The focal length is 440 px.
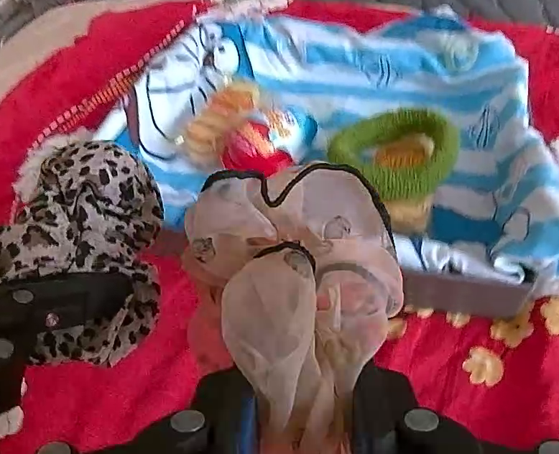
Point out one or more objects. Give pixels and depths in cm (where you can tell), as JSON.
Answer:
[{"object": "blue-and-white striped cloth", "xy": [383, 79], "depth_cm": 36.5}, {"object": "low grey tray", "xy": [468, 289], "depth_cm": 21.1}, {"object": "pale pink sheer scrunchie", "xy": [305, 273], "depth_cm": 9.6}, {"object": "red floral bedspread", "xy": [453, 366], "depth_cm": 21.0}, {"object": "green knitted hair ring", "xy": [394, 152]}]

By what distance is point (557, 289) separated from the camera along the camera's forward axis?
217 millimetres

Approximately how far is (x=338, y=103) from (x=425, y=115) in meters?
0.11

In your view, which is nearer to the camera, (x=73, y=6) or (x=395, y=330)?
(x=395, y=330)

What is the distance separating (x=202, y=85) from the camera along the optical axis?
14.84 inches

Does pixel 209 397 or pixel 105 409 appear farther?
pixel 105 409

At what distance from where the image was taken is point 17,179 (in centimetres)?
35.5

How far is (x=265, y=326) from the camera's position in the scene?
0.306 ft

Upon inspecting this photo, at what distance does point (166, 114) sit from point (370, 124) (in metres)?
0.17

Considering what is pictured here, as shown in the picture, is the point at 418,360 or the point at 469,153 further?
the point at 469,153

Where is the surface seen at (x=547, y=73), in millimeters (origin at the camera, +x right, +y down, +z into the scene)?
(255, -147, 349)

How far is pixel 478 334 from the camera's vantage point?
0.22 m

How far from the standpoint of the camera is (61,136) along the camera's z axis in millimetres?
383

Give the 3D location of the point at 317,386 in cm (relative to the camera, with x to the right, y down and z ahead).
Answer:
(0.8, 3.4, 9.0)

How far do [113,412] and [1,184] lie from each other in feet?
0.85

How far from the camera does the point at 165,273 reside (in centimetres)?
27.3

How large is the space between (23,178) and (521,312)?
40.4cm

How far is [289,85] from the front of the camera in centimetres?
39.0
